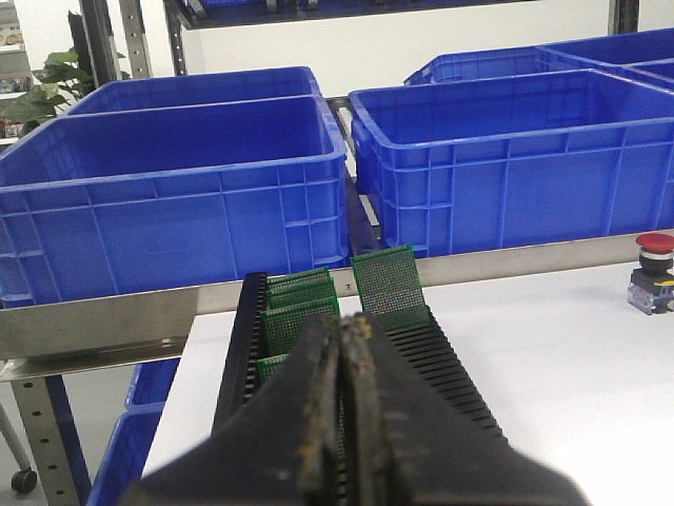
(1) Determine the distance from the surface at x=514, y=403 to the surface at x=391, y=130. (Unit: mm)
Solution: 554 millimeters
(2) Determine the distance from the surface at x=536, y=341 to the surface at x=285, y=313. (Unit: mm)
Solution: 256 millimeters
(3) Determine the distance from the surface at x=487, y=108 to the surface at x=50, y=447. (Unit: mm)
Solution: 889 millimeters
